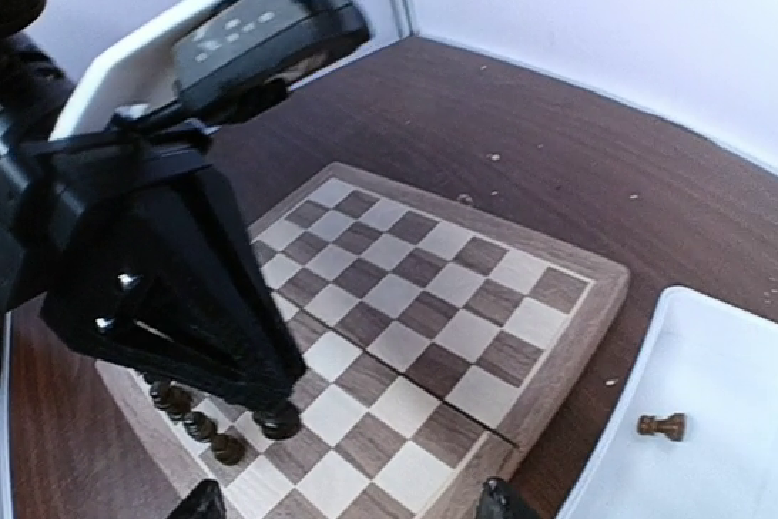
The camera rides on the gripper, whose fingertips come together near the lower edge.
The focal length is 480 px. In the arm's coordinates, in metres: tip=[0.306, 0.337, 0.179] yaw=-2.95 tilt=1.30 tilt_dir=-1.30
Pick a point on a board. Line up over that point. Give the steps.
Board: at (450, 294)
Going straight down, the gripper lands: below the image
Offset right in the image ≈ 0.034 m
Offset up in the image ≈ 0.180 m
Image right, in the arm's axes = (cos(yaw), sin(yaw)) = (cos(-2.95), sin(-2.95)) = (-0.982, -0.190)
Image up, in the arm's axes = (-sin(yaw), cos(yaw)) = (0.190, -0.982)
Move = offset right × image right + offset up × image up = 0.034 × (-0.982, -0.190) + 0.180 × (0.190, -0.982) = (0.001, -0.183) m
Goal = tip + move = (0.306, 0.337) + (0.001, -0.183) = (0.307, 0.154) m
Distance to move = √(0.001² + (-0.183)²) = 0.183 m
Already lined up (within 0.02 m)? 0.183 ≥ 0.02, so no
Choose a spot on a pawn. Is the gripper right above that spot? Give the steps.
Pawn: at (660, 427)
Going straight down, the gripper lands: below the image
Offset right in the image ≈ 0.136 m
Offset up in the image ≈ 0.063 m
Image right, in the arm's axes = (cos(yaw), sin(yaw)) = (cos(-2.95), sin(-2.95)) = (-0.982, -0.190)
Image up, in the arm's axes = (-sin(yaw), cos(yaw)) = (0.190, -0.982)
Move = offset right × image right + offset up × image up = 0.136 × (-0.982, -0.190) + 0.063 × (0.190, -0.982) = (-0.122, -0.088) m
Goal = tip + move = (0.306, 0.337) + (-0.122, -0.088) = (0.184, 0.249) m
Distance to move = √((-0.122)² + (-0.088)²) = 0.150 m
Lined up (within 0.02 m)? 0.150 ≥ 0.02, so no
